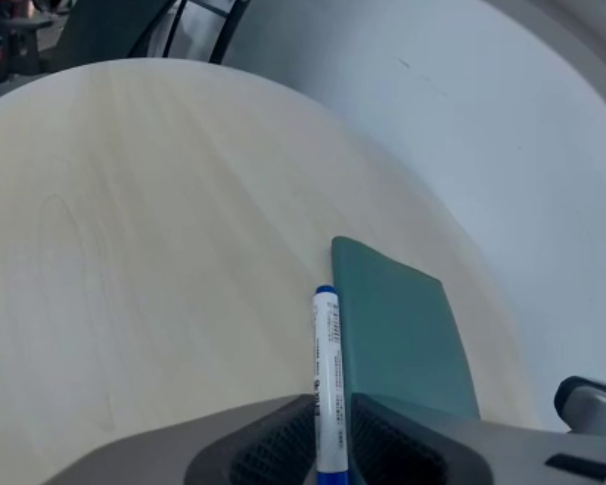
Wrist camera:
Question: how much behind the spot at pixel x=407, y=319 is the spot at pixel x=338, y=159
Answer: 21.2 centimeters

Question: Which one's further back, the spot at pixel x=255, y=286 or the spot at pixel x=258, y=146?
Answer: The spot at pixel x=258, y=146

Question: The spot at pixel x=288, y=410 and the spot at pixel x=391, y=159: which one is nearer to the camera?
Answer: The spot at pixel x=288, y=410

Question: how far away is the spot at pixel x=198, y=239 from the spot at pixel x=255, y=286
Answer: 5.0 centimeters

